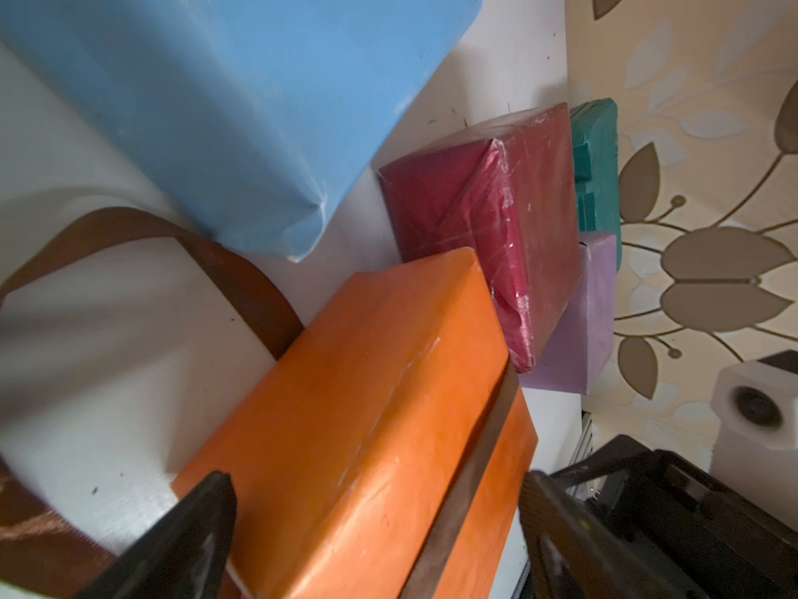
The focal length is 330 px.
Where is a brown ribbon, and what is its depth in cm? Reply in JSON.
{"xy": [8, 518], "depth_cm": 9.8}
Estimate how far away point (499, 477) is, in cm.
16.3
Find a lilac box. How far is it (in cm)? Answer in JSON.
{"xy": [576, 352], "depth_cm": 29.7}
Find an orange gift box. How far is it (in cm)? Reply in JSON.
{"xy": [374, 450], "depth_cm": 9.8}
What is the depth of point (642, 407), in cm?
60.7
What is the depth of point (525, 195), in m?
0.185
